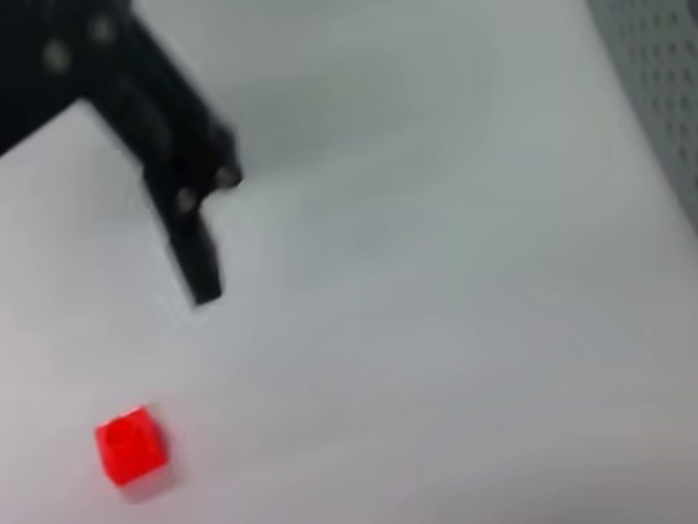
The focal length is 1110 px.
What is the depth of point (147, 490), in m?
0.309
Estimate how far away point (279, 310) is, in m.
0.337
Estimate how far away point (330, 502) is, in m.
0.294
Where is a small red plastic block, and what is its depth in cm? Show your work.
Pixel: (132, 446)
Edges: (102, 461), (161, 432)
Size in pixels = √((161 - 102)² + (461 - 432)²) = 66 px
Physical size ≈ 1.7 cm
Distance = focal length · physical size / size in pixels = 1110 · 1.7 / 66 = 28.6 cm
